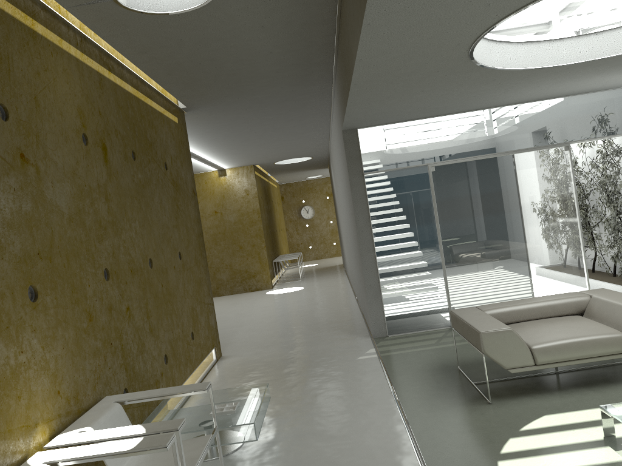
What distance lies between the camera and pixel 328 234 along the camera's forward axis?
22019 millimetres

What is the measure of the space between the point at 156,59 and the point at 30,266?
2.68m

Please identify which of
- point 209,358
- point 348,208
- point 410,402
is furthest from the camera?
point 348,208

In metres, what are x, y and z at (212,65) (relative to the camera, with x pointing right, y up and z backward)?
(-0.98, 1.68, -5.38)

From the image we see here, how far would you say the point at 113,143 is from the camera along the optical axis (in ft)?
14.7

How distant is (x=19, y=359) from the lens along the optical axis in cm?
274

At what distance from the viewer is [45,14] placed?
3.59 metres

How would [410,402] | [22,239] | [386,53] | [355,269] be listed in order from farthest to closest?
[355,269]
[410,402]
[386,53]
[22,239]

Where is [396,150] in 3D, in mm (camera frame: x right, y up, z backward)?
(1097, 1058, -6876)

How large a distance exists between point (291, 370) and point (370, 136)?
3.07m

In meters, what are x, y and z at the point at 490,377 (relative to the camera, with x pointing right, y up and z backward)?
(1.60, -1.29, -4.80)

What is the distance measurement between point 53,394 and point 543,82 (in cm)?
534

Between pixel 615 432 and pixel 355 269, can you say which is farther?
pixel 355 269

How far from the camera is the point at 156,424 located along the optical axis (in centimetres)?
287

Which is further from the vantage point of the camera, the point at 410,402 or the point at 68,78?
the point at 410,402

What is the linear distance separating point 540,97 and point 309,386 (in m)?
4.47

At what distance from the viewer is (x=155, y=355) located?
4703mm

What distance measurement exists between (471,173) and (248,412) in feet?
14.2

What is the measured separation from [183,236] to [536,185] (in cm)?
440

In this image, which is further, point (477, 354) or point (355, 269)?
point (355, 269)

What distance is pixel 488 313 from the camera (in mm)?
4894

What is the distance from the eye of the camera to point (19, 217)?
293cm

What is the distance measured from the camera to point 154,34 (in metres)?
4.37
